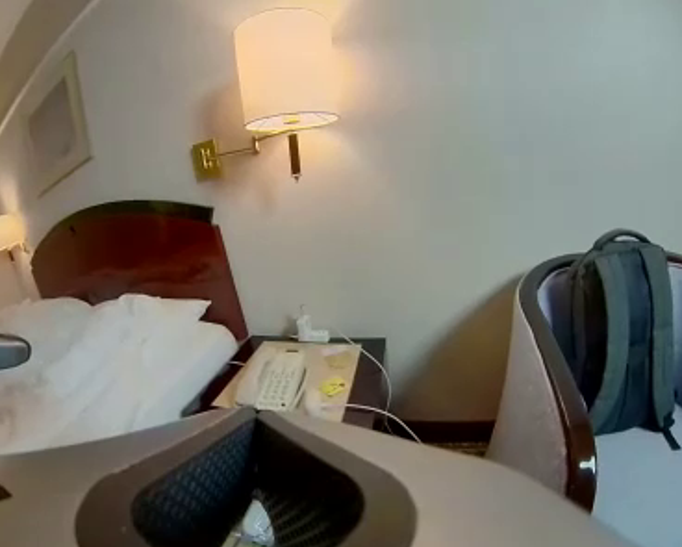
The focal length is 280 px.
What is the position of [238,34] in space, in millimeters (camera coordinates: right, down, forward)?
(-208, -585, 521)

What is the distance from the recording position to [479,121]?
0.70 m

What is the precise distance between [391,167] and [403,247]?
23.0 centimetres

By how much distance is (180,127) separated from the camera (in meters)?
0.82

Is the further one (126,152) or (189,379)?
(126,152)

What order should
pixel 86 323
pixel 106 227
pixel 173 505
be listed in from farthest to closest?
pixel 106 227
pixel 86 323
pixel 173 505

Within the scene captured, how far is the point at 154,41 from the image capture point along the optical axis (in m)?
0.71

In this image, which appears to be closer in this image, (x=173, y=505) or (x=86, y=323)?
(x=173, y=505)

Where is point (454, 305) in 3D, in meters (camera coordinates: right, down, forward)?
(0.352, 0.095, 0.884)

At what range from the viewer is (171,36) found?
70.2 centimetres

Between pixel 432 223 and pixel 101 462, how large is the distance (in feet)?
2.80

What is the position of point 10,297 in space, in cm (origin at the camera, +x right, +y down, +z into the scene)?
(-295.6, 25.9, 141.1)

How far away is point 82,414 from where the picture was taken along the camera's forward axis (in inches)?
17.17

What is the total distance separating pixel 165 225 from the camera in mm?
959

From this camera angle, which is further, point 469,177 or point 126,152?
point 126,152

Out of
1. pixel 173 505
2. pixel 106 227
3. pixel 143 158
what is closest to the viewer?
pixel 173 505

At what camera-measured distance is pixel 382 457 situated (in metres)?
0.08

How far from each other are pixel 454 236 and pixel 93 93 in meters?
1.59

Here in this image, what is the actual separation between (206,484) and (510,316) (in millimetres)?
977

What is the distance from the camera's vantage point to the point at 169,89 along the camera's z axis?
77.7 centimetres

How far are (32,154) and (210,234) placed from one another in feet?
5.17

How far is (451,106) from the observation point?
70.2cm

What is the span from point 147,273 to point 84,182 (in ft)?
2.08
